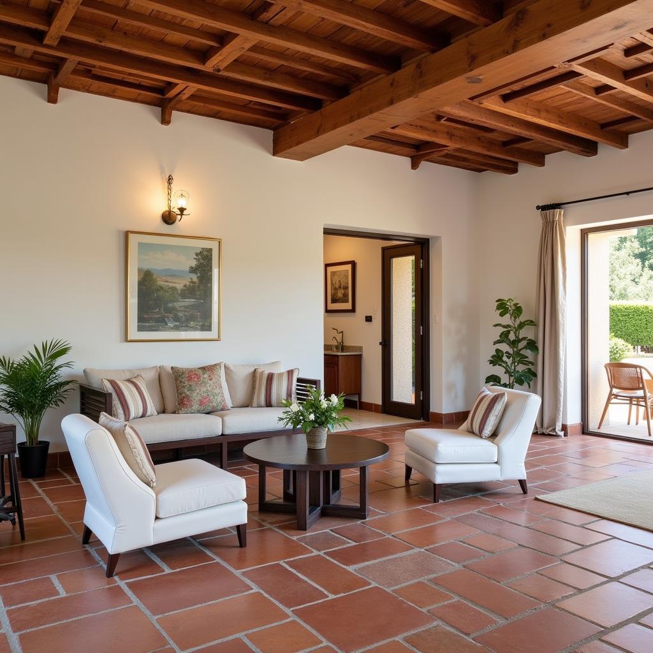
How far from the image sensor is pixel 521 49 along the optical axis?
3711 mm

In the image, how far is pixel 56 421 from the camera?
5.21m

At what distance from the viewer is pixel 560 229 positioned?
695 centimetres

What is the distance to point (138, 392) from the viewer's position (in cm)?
505

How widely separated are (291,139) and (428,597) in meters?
4.48

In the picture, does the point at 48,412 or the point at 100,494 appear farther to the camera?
the point at 48,412

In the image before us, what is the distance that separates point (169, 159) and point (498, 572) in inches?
180

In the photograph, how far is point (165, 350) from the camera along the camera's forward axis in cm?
573

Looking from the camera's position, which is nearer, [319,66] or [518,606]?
[518,606]

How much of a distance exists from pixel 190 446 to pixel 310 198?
2947mm

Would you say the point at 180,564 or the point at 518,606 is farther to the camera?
the point at 180,564

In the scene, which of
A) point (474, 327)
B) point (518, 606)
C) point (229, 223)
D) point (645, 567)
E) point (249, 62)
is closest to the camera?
point (518, 606)

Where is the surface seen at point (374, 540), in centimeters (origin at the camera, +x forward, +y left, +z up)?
(354, -28, -125)

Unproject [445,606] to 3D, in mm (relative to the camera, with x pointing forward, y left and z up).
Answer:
(2699, -531, -1251)

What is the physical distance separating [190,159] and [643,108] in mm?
4326

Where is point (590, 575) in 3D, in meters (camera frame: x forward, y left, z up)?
(3.05, -1.33, -1.25)

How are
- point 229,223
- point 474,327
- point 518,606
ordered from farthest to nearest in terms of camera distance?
point 474,327 > point 229,223 > point 518,606

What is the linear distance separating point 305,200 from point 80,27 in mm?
2867

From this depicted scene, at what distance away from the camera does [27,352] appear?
5066mm

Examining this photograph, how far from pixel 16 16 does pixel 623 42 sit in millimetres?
4194

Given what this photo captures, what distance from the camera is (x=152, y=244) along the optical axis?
5.64m

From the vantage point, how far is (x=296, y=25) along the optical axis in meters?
4.21

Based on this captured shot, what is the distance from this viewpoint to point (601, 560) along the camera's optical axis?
128 inches
